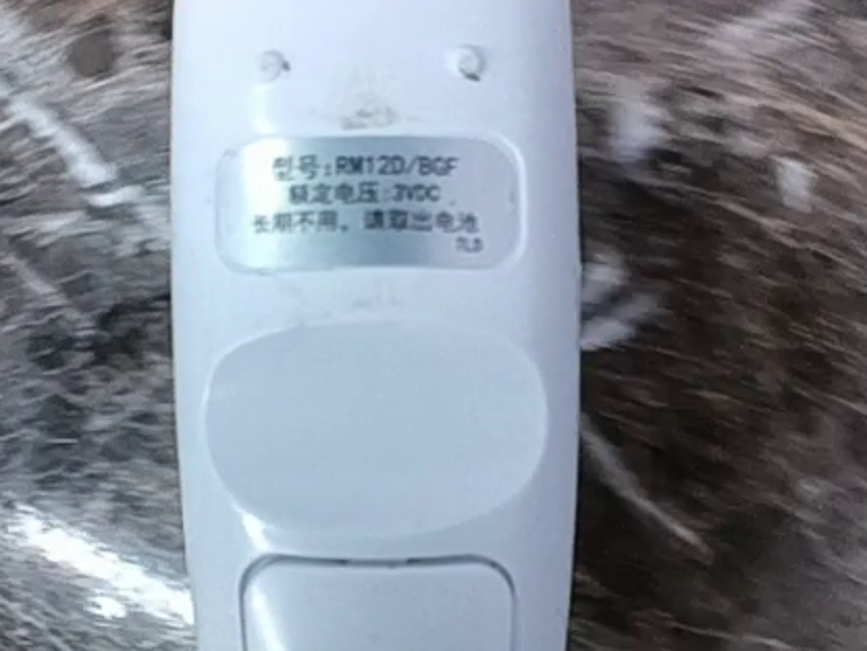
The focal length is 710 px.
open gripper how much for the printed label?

Approx. 1.2 cm

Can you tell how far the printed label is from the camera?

Approx. 6.2 cm

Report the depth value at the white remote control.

Approx. 6.4 cm

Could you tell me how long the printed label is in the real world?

Approx. 2.8 cm

